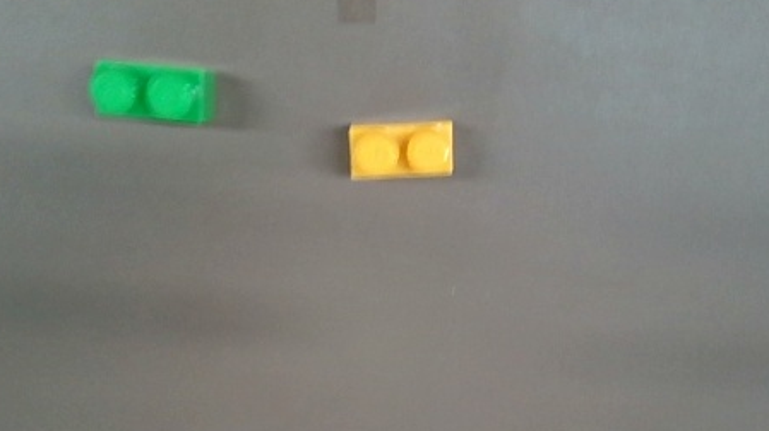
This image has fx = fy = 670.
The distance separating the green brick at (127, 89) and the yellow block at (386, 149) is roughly 15.4 cm.
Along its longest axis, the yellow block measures 6.0 cm.
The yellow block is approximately 3.2 cm in width.
